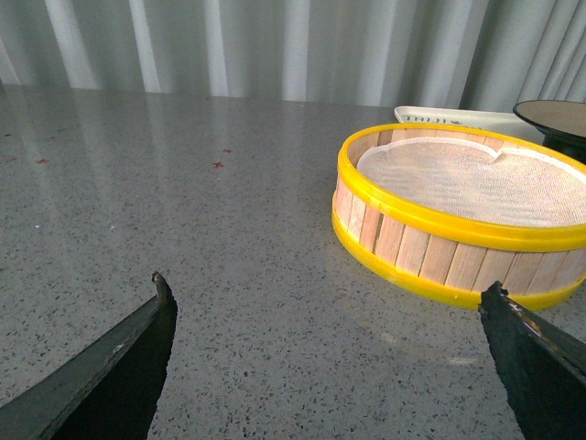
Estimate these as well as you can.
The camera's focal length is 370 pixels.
<question>tool tip to the steamer basket at (444, 257), distance please
Roughly is fine.</question>
<answer>approx. 169 millimetres</answer>
